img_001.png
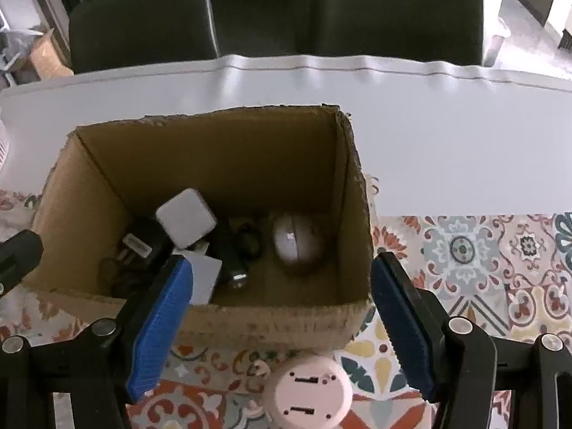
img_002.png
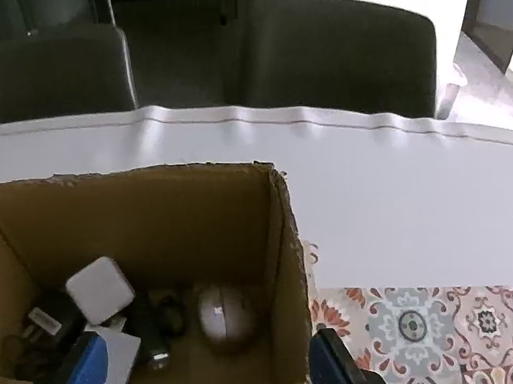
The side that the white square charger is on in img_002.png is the left.
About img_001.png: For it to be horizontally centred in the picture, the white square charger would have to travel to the right.
